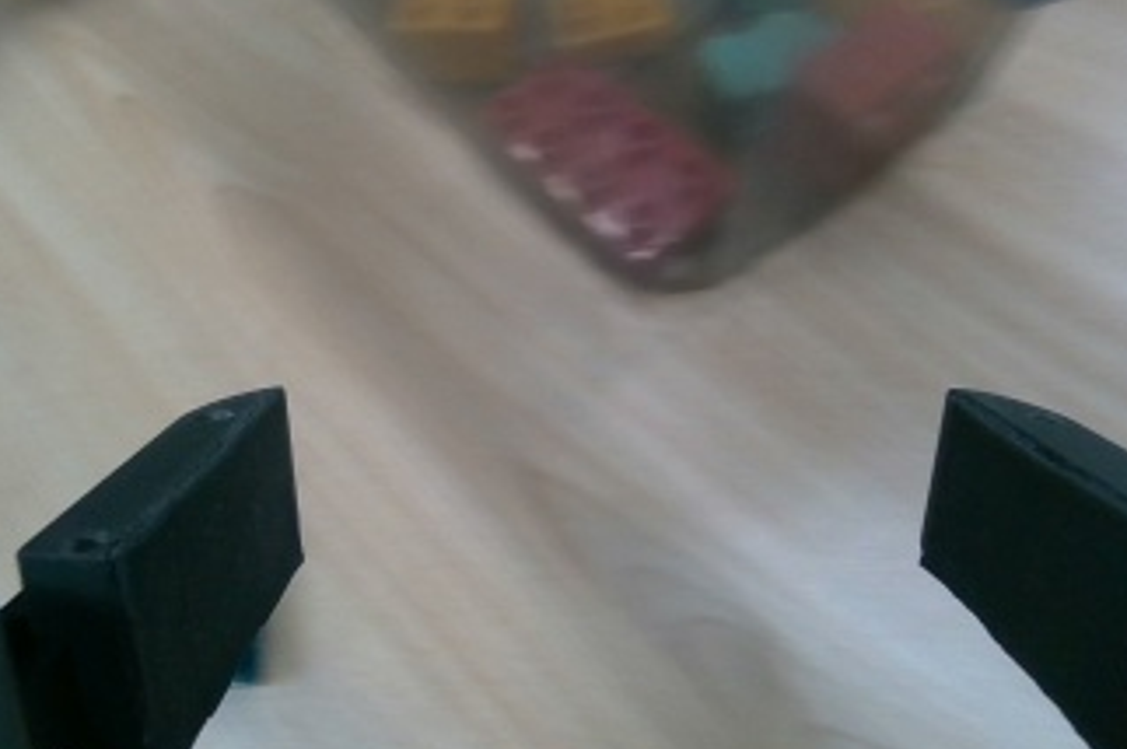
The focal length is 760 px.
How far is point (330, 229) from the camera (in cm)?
20.8
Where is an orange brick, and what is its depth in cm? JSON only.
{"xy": [453, 19], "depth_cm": 20.3}
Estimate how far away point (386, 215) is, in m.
0.207
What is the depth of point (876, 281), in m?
0.181
